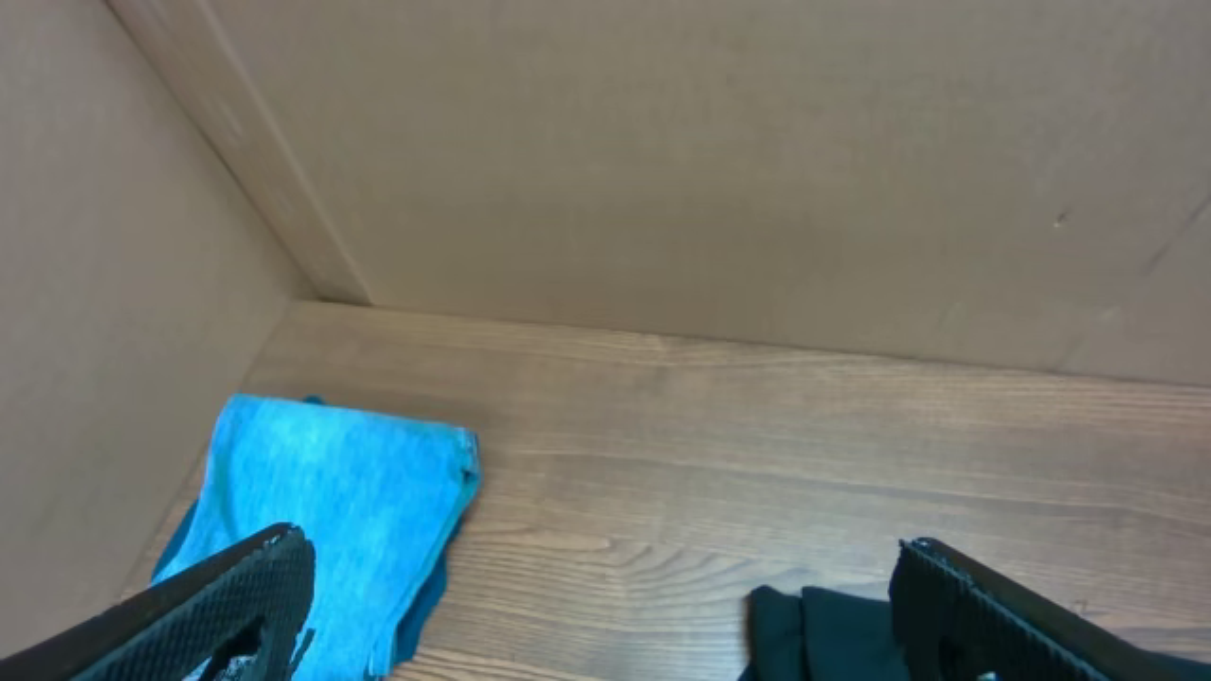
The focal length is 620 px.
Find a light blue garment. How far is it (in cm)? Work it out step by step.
Pixel: (354, 473)
Edges: (205, 483), (428, 573)
Apparent size = √((428 − 205)² + (573 − 483)²) = 240 px
True size ≈ 21.6 cm
Distance from the camera = focal length × true size / apparent size = 620 × 21.6 / 240 = 55.8 cm
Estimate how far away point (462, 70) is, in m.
0.495
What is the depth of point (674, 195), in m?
0.567
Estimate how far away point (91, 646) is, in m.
0.058
